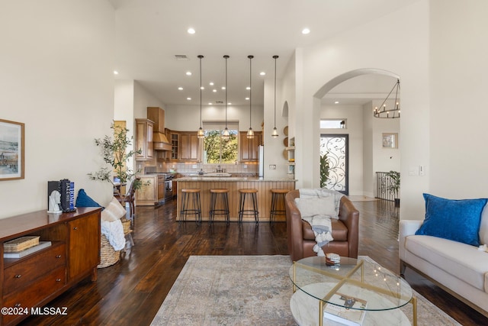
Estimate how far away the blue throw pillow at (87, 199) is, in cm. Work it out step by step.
Edge pixels: (75, 205), (101, 205)
True size: about 33.1 cm
Size in the image = 101 - 75 = 26 px
Focal length: about 230 px
Distance = focal length * true size / size in the image = 230 * 33.1 / 26 = 292.8 cm
